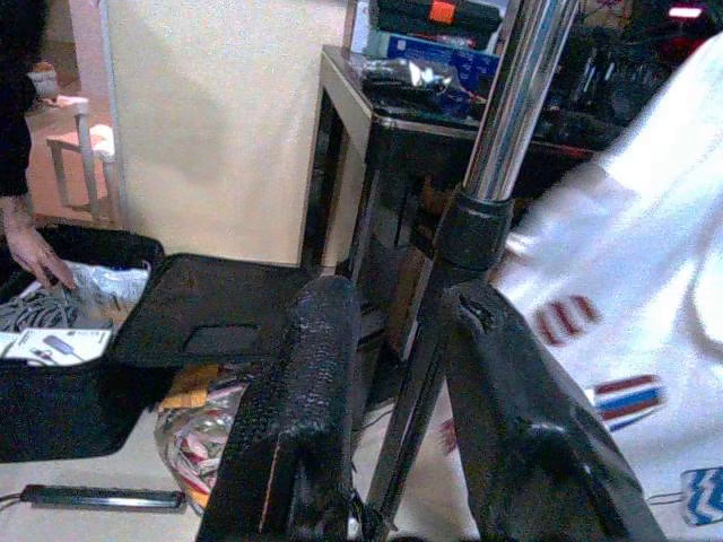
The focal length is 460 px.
- Point (402, 418) is how far from the camera?
- Around 30.1 cm
- For point (331, 63) and the black collar located at (477, 232), which is farther from the camera?
- Point (331, 63)
- Has point (358, 33) got more than 50 cm of space between it and the camera? True or false?
- True
- Is point (598, 392) more than 90 cm from where the picture was taken? True or false?
- False
